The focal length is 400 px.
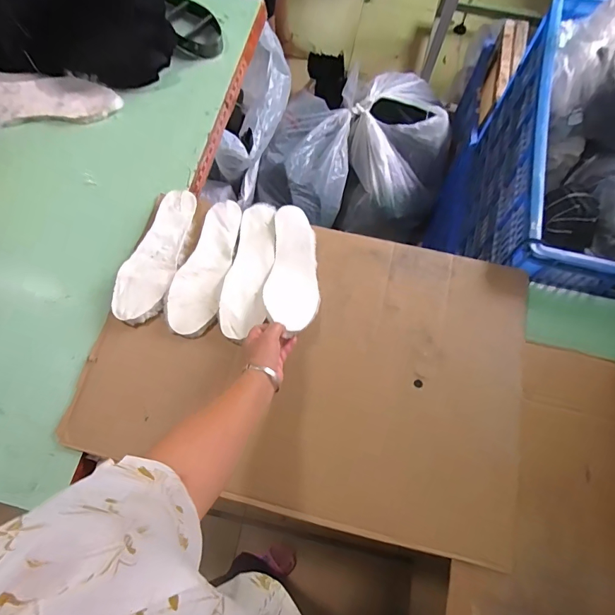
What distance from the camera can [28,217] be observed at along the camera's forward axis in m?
0.742

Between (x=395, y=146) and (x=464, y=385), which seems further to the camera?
(x=395, y=146)

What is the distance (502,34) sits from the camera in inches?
56.74

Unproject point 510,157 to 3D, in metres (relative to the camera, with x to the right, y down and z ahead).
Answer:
(0.450, -0.327, 0.992)

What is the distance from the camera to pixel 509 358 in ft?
2.252

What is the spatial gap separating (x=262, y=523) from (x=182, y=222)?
916 mm

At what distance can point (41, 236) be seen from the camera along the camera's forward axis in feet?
2.403

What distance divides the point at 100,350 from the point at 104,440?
15.0 cm

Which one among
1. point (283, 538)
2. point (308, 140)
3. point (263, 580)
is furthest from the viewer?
point (308, 140)

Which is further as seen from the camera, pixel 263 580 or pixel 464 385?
pixel 464 385

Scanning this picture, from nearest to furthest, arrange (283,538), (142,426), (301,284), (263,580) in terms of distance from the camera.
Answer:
(263,580) → (142,426) → (301,284) → (283,538)

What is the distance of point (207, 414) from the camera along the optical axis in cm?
45.2

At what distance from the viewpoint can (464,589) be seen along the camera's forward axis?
1.749 ft

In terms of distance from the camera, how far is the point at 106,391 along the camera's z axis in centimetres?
62.1

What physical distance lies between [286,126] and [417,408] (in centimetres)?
111.5

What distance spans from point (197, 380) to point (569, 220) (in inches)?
30.07

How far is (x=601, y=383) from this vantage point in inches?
26.43

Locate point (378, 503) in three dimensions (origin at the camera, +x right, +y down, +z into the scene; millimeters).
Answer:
(106, 299, 579)

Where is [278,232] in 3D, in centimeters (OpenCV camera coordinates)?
(-5.7, -12.9, 74.5)

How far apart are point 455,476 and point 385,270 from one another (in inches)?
14.48

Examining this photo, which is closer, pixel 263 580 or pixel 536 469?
pixel 263 580

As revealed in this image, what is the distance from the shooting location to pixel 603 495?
0.598 meters

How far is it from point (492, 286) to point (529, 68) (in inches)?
23.54
